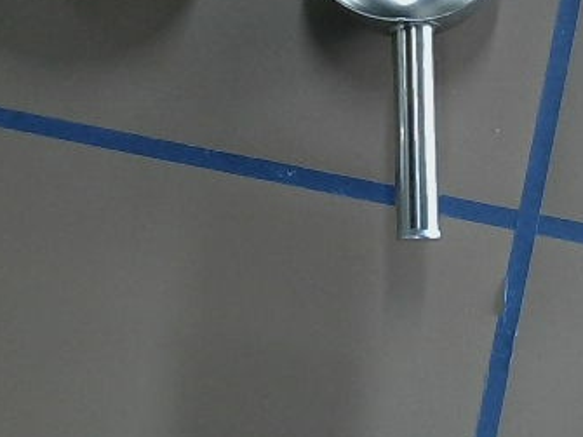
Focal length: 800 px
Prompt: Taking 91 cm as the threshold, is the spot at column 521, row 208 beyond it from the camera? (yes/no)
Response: no

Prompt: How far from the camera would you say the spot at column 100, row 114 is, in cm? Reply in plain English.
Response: The estimated depth of the spot at column 100, row 114 from the camera is 41.6 cm.

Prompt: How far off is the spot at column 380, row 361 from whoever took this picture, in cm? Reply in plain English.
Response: The spot at column 380, row 361 sits 39.4 cm from the camera.

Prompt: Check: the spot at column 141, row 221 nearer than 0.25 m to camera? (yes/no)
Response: no

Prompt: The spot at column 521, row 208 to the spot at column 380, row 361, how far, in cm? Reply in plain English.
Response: The estimated distance from the spot at column 380, row 361 to the spot at column 521, row 208 is 10.1 cm.

